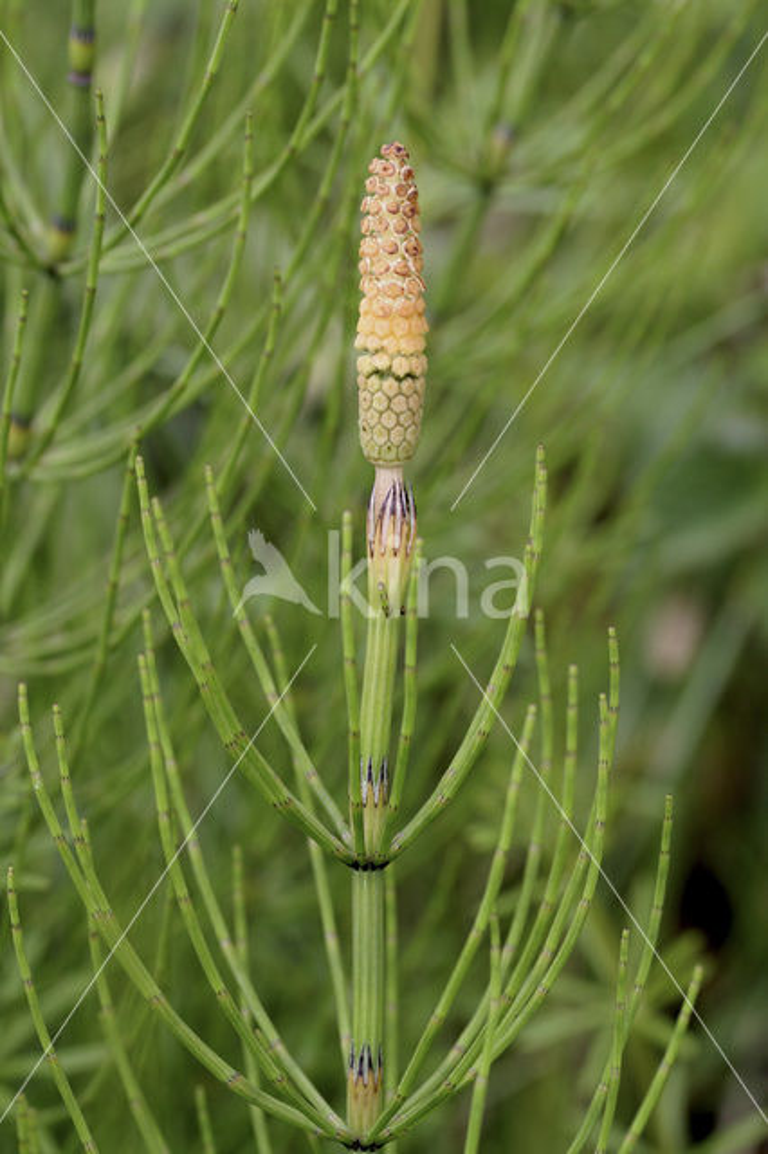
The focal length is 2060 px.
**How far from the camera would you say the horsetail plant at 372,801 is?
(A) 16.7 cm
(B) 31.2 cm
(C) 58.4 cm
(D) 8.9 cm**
(A)

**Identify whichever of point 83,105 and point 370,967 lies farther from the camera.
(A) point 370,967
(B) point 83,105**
(B)

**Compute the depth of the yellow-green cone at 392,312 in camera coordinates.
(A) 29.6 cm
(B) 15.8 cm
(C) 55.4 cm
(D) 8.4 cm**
(B)

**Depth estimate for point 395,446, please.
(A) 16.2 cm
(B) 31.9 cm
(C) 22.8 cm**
(A)

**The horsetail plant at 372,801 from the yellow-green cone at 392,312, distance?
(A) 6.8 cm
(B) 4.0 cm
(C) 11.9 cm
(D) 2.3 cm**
(B)

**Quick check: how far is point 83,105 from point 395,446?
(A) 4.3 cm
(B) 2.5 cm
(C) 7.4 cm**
(C)

